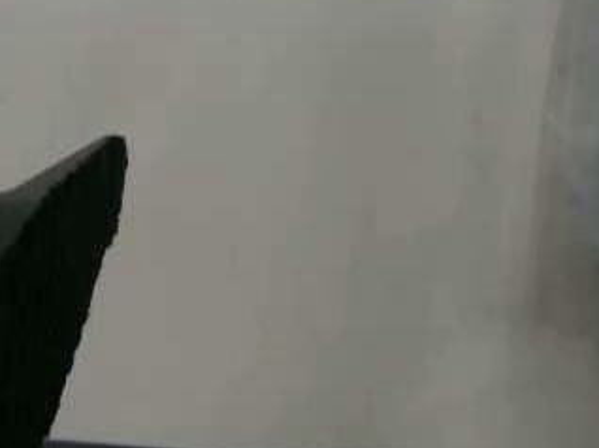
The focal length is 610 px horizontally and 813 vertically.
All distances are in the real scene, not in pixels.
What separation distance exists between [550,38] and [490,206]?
112 mm

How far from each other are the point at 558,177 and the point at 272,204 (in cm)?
22.9

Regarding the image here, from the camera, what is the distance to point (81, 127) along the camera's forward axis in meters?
0.520

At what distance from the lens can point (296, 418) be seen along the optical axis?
0.589 m

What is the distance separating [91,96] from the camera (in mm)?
510

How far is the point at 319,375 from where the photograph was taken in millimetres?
572

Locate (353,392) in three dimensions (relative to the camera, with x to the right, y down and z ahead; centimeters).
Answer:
(5.1, 11.6, 57.4)

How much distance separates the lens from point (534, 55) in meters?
0.460

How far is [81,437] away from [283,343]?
0.736 feet

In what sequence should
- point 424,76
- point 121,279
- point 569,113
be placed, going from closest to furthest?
point 569,113
point 424,76
point 121,279

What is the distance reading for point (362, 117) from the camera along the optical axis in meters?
0.491

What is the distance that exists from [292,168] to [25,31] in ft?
0.776

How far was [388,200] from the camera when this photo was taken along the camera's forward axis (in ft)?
1.676

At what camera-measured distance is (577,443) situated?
56.6cm

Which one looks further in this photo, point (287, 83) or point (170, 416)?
point (170, 416)

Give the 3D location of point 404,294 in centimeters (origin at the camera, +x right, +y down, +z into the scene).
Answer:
(9.3, 4.5, 53.6)

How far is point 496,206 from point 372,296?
0.121 meters

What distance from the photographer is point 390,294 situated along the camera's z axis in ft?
1.764

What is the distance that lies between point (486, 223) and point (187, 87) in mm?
262

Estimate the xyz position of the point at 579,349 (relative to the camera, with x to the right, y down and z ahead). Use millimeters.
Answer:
(246, 82, 534)

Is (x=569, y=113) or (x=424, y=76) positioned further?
(x=424, y=76)

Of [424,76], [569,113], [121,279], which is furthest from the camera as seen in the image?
[121,279]

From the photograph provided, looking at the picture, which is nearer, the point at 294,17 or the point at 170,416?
the point at 294,17
